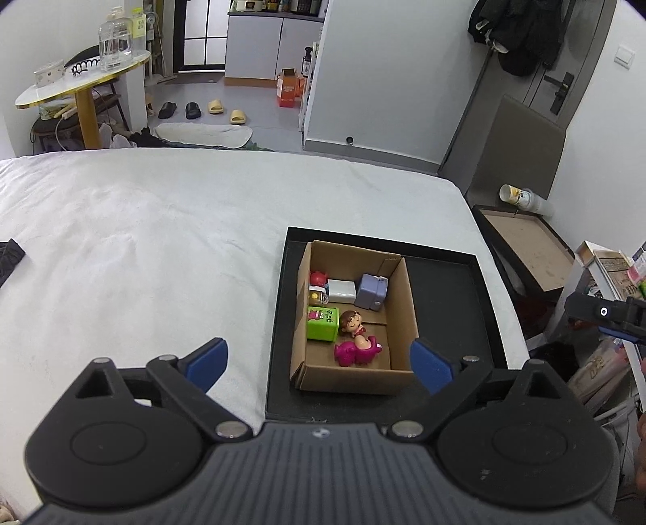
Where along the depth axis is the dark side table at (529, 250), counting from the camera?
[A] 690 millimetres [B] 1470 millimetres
A
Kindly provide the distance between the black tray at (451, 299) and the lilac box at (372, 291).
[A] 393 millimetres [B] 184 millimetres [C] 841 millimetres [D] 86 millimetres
B
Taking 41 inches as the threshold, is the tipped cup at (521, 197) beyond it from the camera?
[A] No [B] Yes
A
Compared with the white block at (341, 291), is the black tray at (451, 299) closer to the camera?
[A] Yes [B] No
B
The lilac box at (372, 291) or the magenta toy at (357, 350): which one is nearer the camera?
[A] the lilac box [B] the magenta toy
B
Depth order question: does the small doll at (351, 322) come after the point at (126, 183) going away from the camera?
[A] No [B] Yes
A
